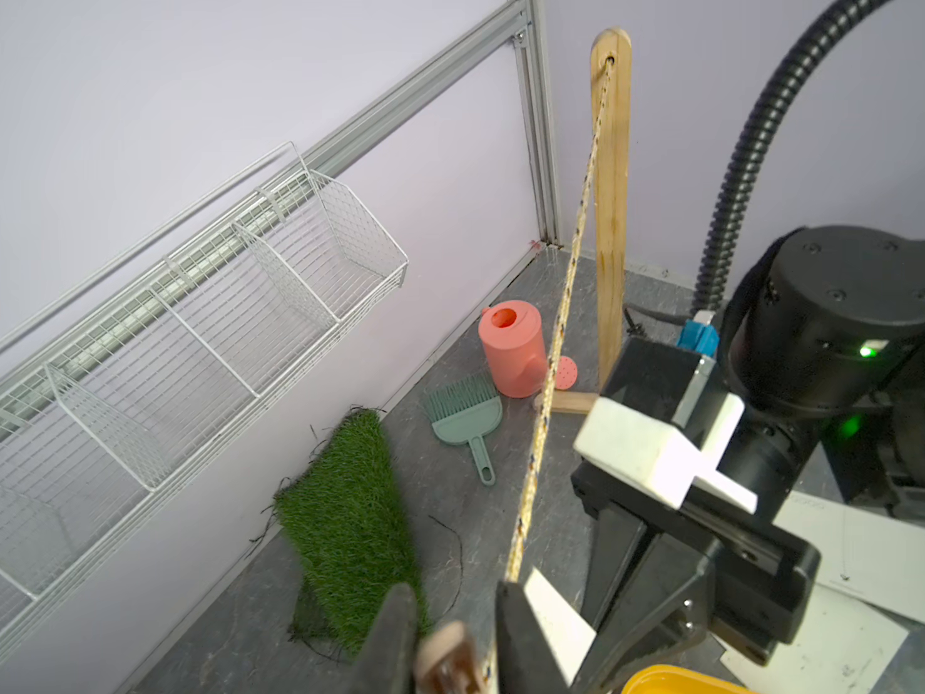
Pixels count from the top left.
tool tip to the wooden post @ (611, 181) (cm): 35.9
